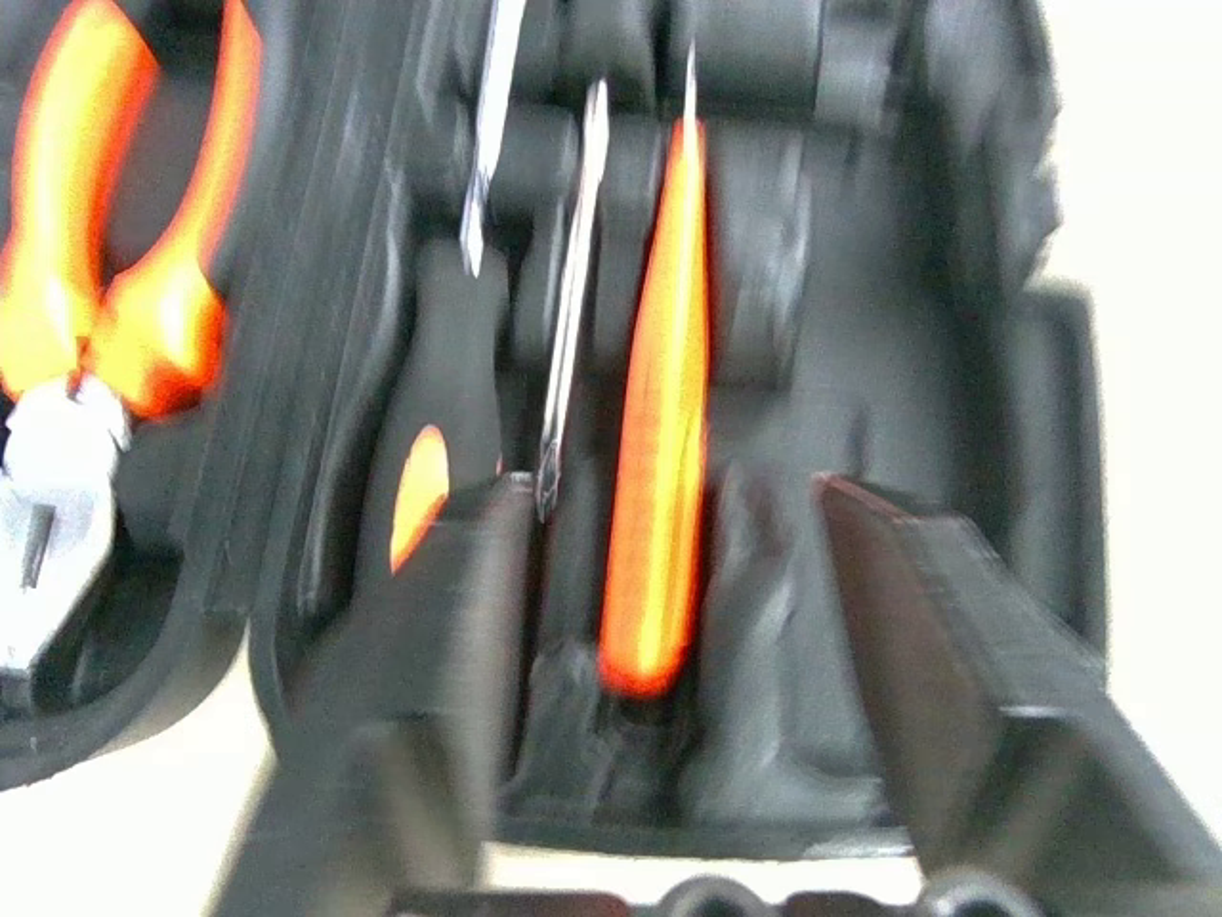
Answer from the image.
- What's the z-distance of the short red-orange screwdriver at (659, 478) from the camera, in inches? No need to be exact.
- About 5 inches.
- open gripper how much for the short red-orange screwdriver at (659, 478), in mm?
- About 15 millimeters.
